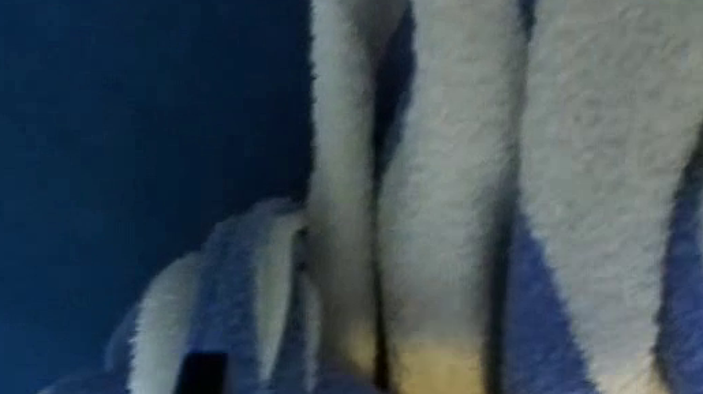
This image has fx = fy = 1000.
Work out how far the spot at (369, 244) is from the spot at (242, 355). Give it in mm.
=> Approximately 66 millimeters.
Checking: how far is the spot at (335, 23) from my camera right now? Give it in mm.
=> It's roughly 288 millimeters from the lens.
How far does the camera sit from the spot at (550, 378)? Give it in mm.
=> I'd say 255 millimeters.
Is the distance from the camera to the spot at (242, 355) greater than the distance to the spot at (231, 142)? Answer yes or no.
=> no
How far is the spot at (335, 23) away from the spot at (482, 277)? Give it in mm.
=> About 83 millimeters, straight-line.
